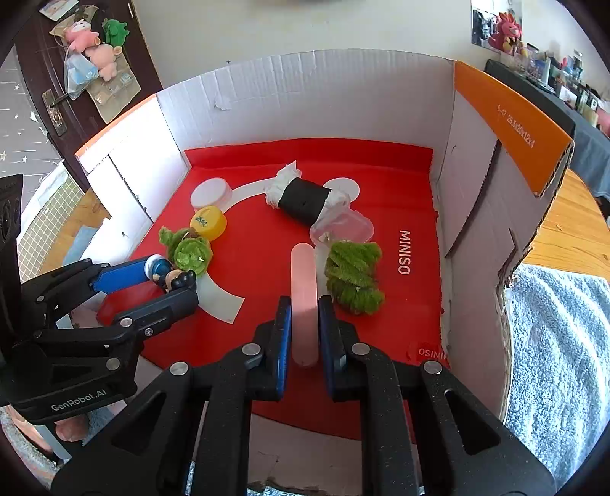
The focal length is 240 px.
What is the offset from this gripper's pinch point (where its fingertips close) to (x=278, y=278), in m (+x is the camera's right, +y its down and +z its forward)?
(-0.017, -0.015, 0.018)

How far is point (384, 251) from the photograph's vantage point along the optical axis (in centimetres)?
14.4

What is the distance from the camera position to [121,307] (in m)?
0.147

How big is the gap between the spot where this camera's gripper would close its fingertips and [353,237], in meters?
0.053

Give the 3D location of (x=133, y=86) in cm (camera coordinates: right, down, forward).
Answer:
(-100.7, -93.6, 87.7)

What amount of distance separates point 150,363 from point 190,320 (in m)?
0.045

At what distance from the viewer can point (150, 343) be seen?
0.417 ft

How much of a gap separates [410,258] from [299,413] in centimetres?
11.0

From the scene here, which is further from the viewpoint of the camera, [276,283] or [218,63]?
[218,63]

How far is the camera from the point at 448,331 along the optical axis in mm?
104

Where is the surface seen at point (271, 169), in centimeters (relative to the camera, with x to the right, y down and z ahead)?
(-3.1, -7.1, 21.6)

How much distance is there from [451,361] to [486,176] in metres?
0.094

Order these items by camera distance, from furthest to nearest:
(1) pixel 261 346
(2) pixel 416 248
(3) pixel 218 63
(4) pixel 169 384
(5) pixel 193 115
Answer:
(3) pixel 218 63 > (5) pixel 193 115 > (2) pixel 416 248 > (1) pixel 261 346 > (4) pixel 169 384

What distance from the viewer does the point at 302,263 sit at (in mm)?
116

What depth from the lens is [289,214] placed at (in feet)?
0.556

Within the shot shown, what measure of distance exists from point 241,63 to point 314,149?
0.102 metres

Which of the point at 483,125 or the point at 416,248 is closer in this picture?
the point at 483,125

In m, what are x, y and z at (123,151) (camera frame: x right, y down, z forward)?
(-0.165, -0.086, 0.157)

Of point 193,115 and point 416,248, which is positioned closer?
point 416,248

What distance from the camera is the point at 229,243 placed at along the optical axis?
0.560 ft

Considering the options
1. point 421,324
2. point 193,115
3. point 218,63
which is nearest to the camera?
point 421,324

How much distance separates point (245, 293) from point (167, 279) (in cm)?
5.1

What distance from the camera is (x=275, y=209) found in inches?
7.26

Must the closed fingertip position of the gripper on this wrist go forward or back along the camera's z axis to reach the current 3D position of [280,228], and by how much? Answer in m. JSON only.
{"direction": "forward", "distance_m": 0.043}

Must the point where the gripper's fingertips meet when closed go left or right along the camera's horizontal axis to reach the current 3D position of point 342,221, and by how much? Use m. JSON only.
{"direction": "right", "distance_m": 0.024}

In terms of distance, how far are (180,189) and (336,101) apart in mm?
184

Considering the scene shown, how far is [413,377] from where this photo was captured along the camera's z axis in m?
0.064
